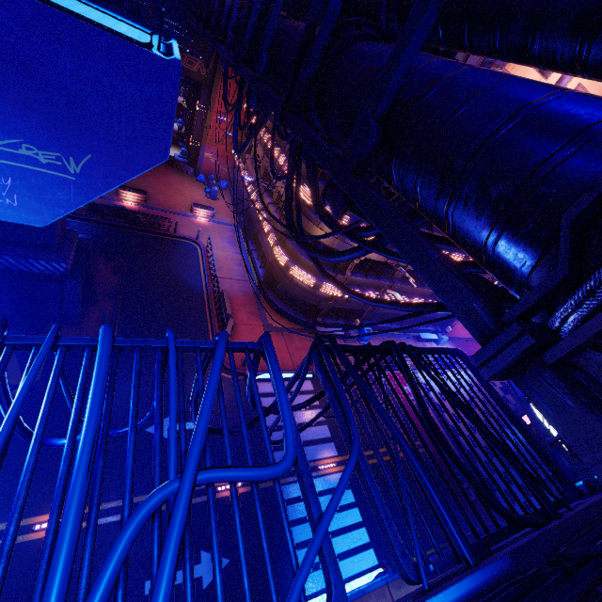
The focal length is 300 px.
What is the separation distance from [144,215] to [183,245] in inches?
150

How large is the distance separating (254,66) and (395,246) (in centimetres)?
861

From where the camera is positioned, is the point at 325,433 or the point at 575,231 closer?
the point at 575,231

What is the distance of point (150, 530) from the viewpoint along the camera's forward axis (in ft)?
37.4

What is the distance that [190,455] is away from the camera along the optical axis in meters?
2.04

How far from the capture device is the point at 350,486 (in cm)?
1584

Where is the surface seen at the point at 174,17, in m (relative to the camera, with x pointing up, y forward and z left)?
(26.38, 28.00, 11.77)

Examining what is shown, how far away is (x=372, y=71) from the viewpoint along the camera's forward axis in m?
3.57

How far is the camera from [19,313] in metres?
14.8

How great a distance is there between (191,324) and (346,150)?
59.7ft

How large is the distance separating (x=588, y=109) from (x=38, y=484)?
1675cm

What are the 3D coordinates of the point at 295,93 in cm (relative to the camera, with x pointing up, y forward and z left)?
(328, 475, 8)

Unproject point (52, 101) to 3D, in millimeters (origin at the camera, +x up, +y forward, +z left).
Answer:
(5406, 8141, 6729)

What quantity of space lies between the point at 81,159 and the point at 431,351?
36.5ft

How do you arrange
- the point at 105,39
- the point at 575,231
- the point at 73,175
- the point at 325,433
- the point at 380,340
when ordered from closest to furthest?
the point at 575,231
the point at 105,39
the point at 73,175
the point at 325,433
the point at 380,340

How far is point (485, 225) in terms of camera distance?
2.26m

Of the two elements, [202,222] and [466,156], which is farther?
[202,222]

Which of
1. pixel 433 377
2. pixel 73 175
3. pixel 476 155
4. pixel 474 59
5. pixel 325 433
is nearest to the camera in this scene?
pixel 476 155

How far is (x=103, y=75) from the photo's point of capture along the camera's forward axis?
810 centimetres

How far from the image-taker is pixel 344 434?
9.46 feet

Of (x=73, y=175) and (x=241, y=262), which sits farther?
(x=241, y=262)

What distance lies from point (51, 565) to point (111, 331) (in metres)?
1.53

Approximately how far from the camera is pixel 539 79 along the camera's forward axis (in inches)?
531
